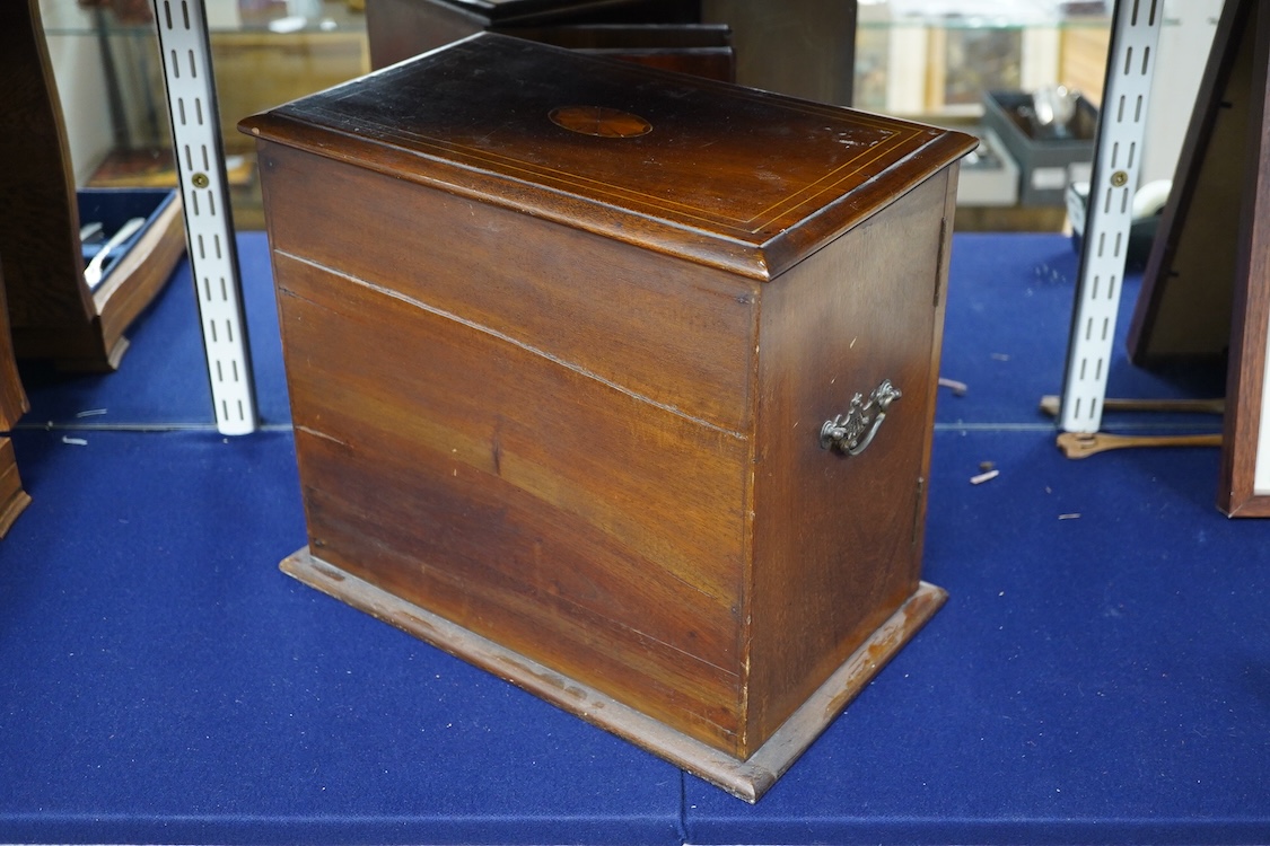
please estimate depth for the metal handle
roughly 1.30 metres

Is the wooden cabinet @ <618, 385> farther from the camera than the spot at pixel <1122, 576>, or is it the other way around?
the spot at pixel <1122, 576>

Compute the depth of the spot at pixel <927, 254> in camera coordinates.
roughly 1.32 metres

The cabinet base plinth — depth?
roughly 1.36 metres

Depth reading at the cabinet side panel @ <837, 493>?
roughly 1.32 metres

From this vantage point, how far off is the spot at pixel <875, 555>?
roughly 1.40 metres

Give me the range from the camera to the cabinet lid.
roughly 1.29 metres

